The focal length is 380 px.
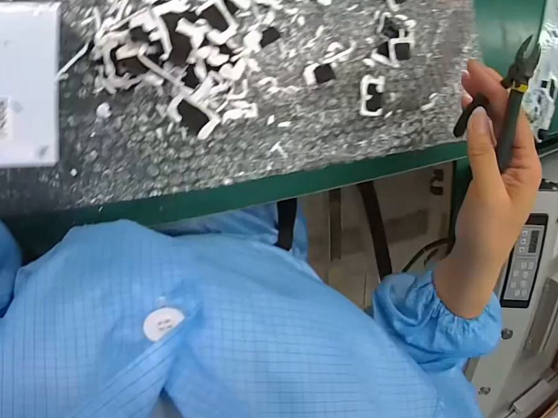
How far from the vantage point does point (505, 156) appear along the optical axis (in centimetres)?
23.0

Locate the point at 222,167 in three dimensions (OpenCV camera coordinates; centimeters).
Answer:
(-4.4, -3.3, 30.0)

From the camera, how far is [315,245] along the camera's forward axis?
1.060 m

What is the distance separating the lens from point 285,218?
0.415 metres

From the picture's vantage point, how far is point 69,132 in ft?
0.837

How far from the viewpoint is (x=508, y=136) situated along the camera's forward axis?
227 millimetres

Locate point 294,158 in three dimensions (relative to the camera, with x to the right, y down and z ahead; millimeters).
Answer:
(13, -41, 314)

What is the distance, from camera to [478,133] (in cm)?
23.7

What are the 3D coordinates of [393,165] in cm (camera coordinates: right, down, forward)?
(10.7, -3.8, 34.3)

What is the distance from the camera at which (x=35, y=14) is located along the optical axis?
12.5 cm

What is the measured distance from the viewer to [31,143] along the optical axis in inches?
5.09

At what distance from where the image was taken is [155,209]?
0.300 metres
